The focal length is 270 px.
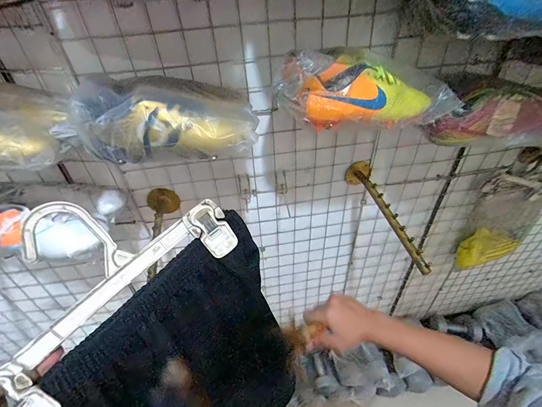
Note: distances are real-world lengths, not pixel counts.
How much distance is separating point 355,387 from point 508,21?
1.261 m

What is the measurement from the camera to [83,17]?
0.434 m

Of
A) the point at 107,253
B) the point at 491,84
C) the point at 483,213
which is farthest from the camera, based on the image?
the point at 483,213

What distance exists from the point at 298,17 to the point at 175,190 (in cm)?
44.5

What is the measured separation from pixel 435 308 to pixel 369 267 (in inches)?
19.80

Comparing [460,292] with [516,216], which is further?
[460,292]

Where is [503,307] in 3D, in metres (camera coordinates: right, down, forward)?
(1.066, 0.475, 1.256)

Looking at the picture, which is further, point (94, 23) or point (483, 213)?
point (483, 213)

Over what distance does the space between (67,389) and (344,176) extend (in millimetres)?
666

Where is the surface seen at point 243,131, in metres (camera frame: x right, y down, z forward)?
(-0.039, -0.104, 0.393)

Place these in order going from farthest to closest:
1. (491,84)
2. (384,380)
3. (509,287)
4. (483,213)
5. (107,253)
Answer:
(509,287) > (384,380) > (483,213) > (491,84) > (107,253)

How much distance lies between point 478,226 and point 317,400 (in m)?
0.900

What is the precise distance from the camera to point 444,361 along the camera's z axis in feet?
1.262

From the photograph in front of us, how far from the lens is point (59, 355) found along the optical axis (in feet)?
0.807

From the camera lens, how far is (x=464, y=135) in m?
0.496

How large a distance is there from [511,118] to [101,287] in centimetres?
67.3

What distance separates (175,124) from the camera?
373mm

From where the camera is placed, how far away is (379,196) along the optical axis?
0.628 meters

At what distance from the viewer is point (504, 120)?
482 mm

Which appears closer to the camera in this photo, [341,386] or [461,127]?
[461,127]

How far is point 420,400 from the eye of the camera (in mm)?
1069

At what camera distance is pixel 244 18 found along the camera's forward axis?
0.468 m

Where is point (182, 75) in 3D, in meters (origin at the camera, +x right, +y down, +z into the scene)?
(-0.163, -0.238, 0.507)
